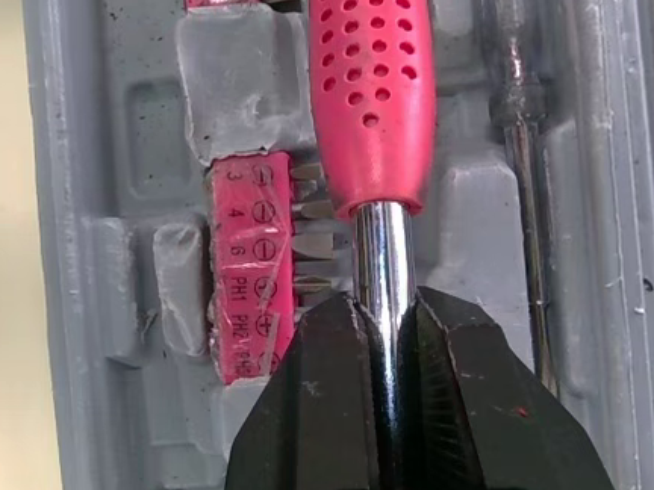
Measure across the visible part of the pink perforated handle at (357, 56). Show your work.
True size ≈ 2.2 cm
Endpoints: (310, 57), (431, 55)
Size in the image = √((431 - 310)² + (57 - 55)²) = 121 px
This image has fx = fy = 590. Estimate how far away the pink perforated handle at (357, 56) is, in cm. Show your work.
Depth = focal length · true size / size in the image = 590 · 2.2 / 121 = 10.7 cm
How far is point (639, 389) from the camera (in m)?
0.113
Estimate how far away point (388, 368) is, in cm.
8.8
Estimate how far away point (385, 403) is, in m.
0.086
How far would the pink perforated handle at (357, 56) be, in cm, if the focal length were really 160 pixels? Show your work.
Depth = focal length · true size / size in the image = 160 · 2.2 / 121 = 2.9 cm
